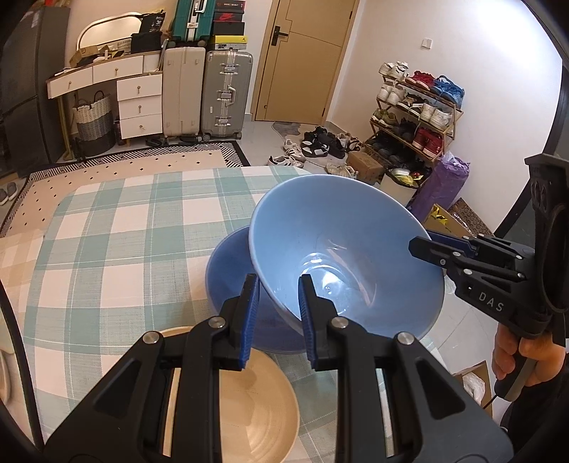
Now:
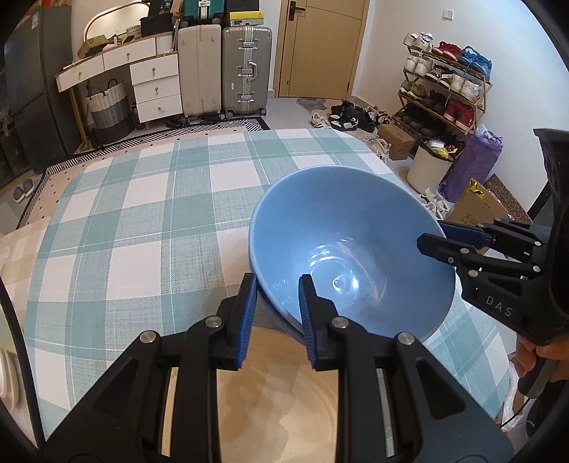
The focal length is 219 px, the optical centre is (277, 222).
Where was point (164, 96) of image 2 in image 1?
[146, 115]
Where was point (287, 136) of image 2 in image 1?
[250, 174]
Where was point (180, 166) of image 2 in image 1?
[158, 199]
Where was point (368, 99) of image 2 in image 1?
[342, 125]
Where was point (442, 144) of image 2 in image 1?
[407, 172]
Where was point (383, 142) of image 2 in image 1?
[351, 169]
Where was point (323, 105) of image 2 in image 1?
[297, 130]
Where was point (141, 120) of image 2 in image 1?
[123, 136]
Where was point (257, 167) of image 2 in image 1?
[221, 204]
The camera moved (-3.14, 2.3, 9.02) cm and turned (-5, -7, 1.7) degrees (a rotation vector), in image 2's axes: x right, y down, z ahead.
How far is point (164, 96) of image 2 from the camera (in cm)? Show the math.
Same point in image 1: (146, 115)
Lens distortion: too large to triangulate
Depth by eye ≈ 138.4 cm
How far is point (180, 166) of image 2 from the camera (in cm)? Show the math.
Same point in image 1: (158, 199)
Lens distortion: too large to triangulate
Depth by eye ≈ 40.1 cm
